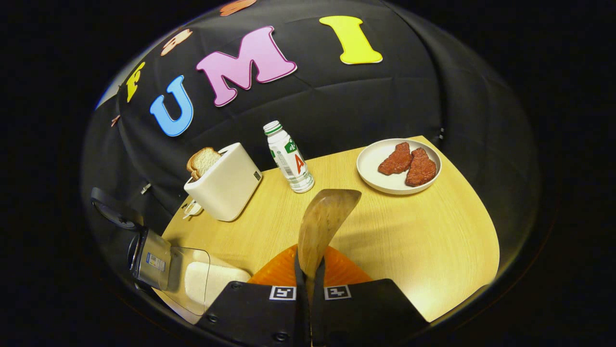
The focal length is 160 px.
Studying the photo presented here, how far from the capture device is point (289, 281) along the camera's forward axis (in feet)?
0.23

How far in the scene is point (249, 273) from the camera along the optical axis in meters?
0.23

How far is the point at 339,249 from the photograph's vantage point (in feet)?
0.72

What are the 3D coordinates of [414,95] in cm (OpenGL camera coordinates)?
(40.3, 35.6, -40.3)

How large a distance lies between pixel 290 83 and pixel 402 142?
412 mm

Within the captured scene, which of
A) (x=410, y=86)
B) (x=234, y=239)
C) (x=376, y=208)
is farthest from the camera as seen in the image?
(x=410, y=86)

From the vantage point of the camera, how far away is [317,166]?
1.454ft

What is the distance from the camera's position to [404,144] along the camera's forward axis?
33.4 centimetres

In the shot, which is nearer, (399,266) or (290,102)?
(399,266)

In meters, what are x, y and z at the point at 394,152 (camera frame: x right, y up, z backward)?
(0.211, 0.070, -0.334)

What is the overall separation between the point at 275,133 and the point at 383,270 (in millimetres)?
331

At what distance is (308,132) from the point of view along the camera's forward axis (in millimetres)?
548

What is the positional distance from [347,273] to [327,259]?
24 mm

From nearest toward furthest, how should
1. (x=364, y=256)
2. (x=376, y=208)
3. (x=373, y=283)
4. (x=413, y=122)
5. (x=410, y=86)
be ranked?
(x=373, y=283) → (x=364, y=256) → (x=376, y=208) → (x=410, y=86) → (x=413, y=122)

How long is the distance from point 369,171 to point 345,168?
7.5 cm

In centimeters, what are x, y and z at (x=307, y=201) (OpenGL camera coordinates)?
(-0.3, -6.2, -34.4)

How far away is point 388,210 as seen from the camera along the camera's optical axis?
242 mm

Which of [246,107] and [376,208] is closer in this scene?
[376,208]

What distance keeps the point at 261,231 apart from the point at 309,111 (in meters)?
0.45

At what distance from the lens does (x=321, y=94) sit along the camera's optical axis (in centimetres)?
45.3

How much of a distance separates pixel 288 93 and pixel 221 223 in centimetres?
52.1

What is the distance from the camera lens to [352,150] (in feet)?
1.47

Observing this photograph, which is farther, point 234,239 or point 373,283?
point 234,239
